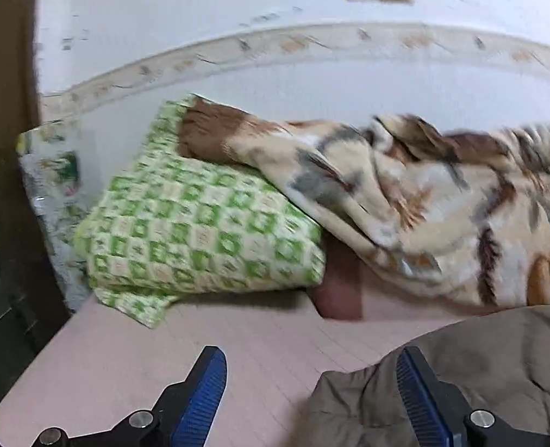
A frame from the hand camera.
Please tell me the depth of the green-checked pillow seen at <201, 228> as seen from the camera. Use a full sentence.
From the look of it, the green-checked pillow seen at <201, 228> is 54.4 cm from the camera.

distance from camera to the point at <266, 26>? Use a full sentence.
Along the camera's viewing axis, the point at <266, 26> is 75.4 cm out.

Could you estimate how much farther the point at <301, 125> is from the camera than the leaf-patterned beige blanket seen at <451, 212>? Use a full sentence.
Subtracting the depth of the leaf-patterned beige blanket seen at <451, 212> from that of the point at <301, 125> gives 17.4 cm.

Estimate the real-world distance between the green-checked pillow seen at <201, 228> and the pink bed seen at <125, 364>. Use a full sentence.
Going straight from the green-checked pillow seen at <201, 228> to the pink bed seen at <125, 364> covers 26.8 cm.

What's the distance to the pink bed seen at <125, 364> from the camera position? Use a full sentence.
The distance from the camera to the pink bed seen at <125, 364> is 49.5 cm.

